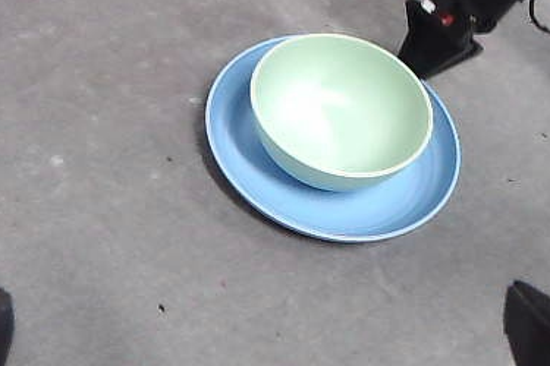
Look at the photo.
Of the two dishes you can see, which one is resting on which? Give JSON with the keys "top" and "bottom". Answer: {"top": "light green bowl", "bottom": "blue plate"}
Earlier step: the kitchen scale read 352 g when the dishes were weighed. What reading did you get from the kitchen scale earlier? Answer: 352 g
How far to go forward till I'm level with the plate at (288, 202)? Answer: Approx. 13.0 in
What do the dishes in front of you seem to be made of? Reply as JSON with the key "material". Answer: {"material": "plastic"}
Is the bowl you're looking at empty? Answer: Yes, it's empty.
